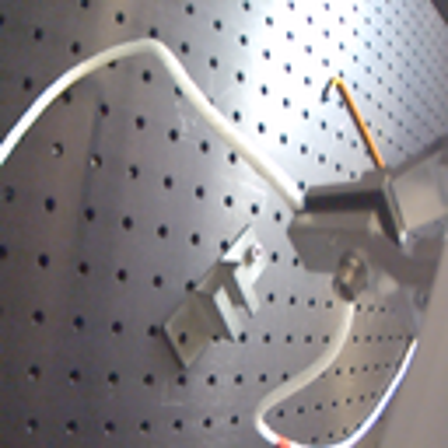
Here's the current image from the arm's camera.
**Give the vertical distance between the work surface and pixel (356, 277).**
160 mm

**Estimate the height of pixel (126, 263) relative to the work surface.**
0 mm

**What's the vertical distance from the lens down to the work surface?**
221 mm

